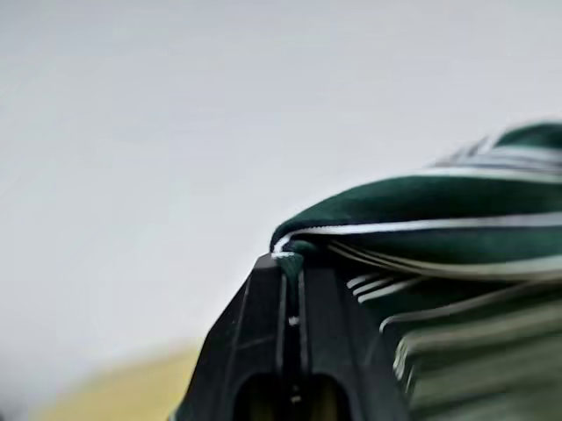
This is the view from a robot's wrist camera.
Input: What distance is point x=419, y=255 from the camera at in centimetres? Roughly is fine. Write numbers in words.
Output: Eight centimetres.
Input: For point x=377, y=367 and point x=307, y=251, which is farther from the camera?
Output: Point x=307, y=251.
Input: Point x=203, y=367 or point x=459, y=400, which one's closer?
Output: Point x=203, y=367.
